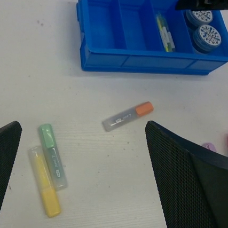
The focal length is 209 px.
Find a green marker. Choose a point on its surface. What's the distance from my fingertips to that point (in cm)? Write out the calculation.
Where the fingertips would meet: pixel (80, 136), depth ≈ 14.8 cm
Green marker: pixel (52, 156), depth ≈ 36.7 cm
Ahead = object depth - fingertip depth = 36.7 - 14.8 = 21.9 cm
Right of the fingertips ≈ -6.2 cm
Down from the fingertips ≈ 7.2 cm
Total distance = √(ahead² + right² + down²) = √(21.9² + (-6.2)² + 7.2²) = 23.9 cm
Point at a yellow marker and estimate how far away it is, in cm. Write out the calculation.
Pixel: (45, 190)
Edges: (34, 147), (55, 216)
Apparent size = √((55 - 34)² + (216 - 147)²) = 72 px
Actual size ≈ 11.8 cm
Depth = focal length · actual size / apparent size = 209 · 11.8 / 72 = 34.3 cm
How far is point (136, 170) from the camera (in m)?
0.41
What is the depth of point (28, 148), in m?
0.37
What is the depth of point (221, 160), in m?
0.08
